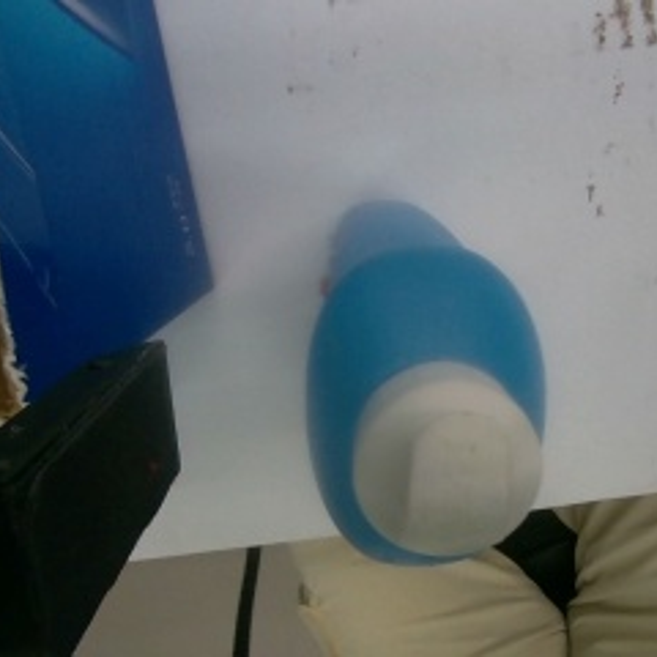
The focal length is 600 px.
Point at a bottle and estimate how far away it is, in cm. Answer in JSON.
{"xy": [425, 359], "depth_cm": 10.9}
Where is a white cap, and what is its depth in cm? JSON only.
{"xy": [447, 466], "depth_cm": 9.1}
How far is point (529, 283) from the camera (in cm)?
28.7
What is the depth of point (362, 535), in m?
0.124
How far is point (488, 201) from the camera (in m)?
0.275
